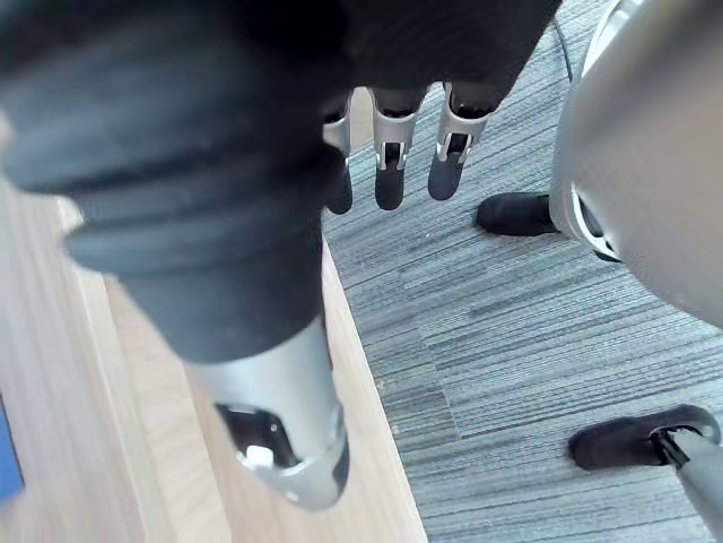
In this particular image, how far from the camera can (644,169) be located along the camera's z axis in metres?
0.146

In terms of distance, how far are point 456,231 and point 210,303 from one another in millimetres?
588

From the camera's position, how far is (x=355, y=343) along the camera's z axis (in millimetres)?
639

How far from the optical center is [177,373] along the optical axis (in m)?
0.660

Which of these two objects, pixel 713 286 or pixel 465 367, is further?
pixel 465 367

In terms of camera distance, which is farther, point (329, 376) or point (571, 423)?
point (571, 423)

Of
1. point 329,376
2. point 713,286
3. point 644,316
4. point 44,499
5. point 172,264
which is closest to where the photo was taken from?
point 172,264

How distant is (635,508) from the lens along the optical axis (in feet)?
1.653

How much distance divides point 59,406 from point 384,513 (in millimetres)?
532

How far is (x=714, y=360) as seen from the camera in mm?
473

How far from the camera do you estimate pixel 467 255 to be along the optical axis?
586 millimetres

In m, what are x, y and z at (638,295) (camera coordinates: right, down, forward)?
(0.425, 0.017, 0.504)

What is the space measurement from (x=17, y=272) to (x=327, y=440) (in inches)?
12.35

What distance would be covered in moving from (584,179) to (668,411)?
1.660 feet

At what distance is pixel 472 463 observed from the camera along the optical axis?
1.918 ft

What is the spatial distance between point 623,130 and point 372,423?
1.827 ft

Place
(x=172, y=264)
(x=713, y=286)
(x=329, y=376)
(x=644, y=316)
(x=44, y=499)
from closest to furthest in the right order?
(x=172, y=264), (x=329, y=376), (x=713, y=286), (x=44, y=499), (x=644, y=316)

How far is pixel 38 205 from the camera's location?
0.248 metres

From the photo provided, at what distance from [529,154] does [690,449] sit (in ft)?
1.488

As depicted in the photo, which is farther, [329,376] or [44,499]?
[44,499]

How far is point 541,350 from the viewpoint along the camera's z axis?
21.57 inches

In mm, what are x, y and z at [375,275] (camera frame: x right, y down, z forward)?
(46, -17, 643)

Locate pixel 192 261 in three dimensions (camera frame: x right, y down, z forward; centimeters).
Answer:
(-2.0, -0.3, 4.3)
